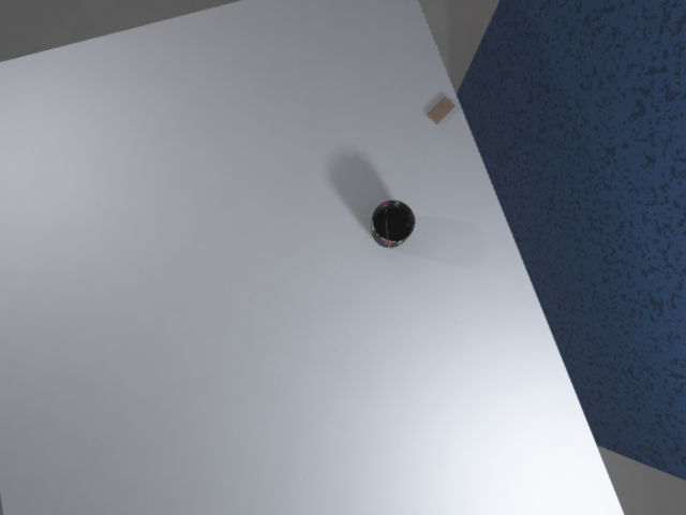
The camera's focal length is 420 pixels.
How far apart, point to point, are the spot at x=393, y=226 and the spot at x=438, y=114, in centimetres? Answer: 23
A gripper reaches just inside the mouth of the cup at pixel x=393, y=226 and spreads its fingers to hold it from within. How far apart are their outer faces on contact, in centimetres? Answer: 7
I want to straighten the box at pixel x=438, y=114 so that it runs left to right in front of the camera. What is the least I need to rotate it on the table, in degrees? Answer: 45
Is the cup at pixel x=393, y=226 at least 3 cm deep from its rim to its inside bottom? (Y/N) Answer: Y
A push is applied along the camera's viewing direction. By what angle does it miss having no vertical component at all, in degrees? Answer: 79
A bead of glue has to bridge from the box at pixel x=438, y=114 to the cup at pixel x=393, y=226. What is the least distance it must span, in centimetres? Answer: 19
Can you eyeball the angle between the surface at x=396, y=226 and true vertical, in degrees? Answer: 90
